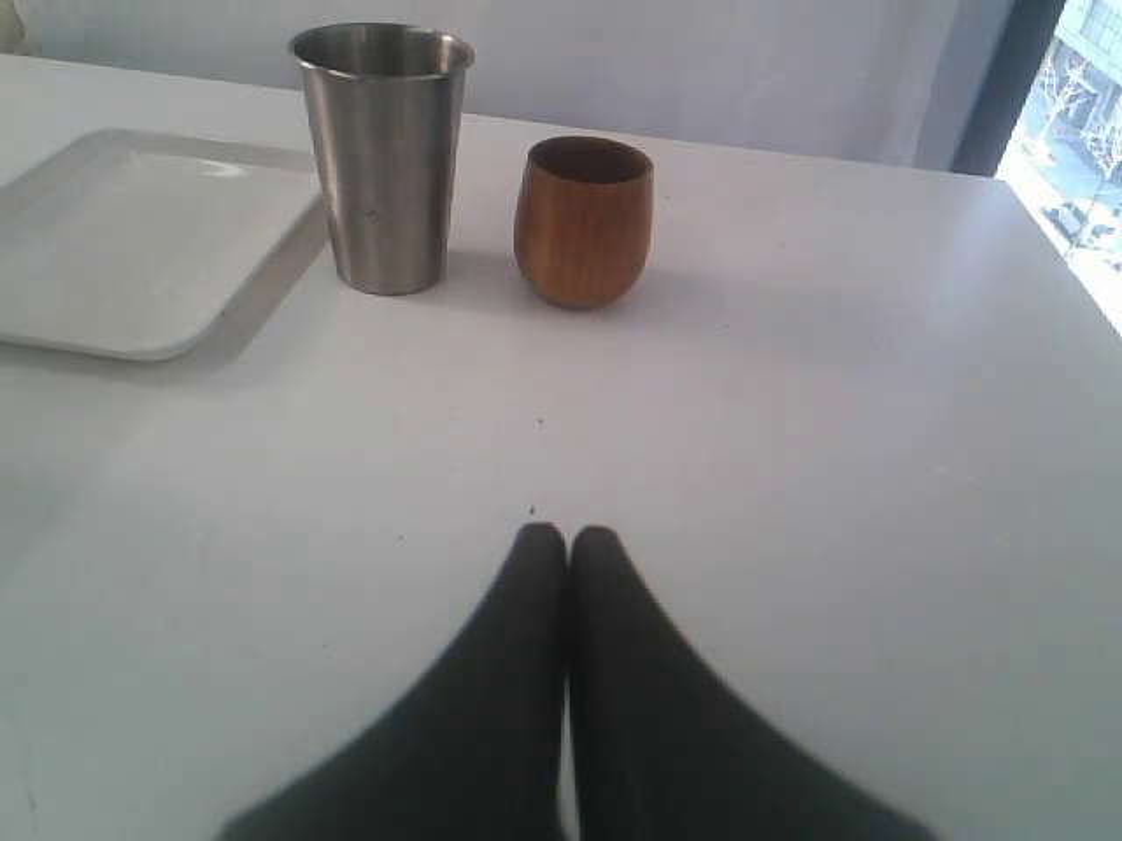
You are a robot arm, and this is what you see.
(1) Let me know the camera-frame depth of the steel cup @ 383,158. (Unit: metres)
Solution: Its depth is about 0.425 m.
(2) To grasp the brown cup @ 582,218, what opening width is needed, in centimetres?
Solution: I'd estimate 7.5 cm.
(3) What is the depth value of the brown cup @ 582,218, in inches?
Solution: Close to 17.6 in.
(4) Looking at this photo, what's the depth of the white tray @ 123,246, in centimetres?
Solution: It's about 50.8 cm away.
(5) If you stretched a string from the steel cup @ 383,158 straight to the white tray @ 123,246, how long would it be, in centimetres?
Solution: The distance is about 18.9 cm.
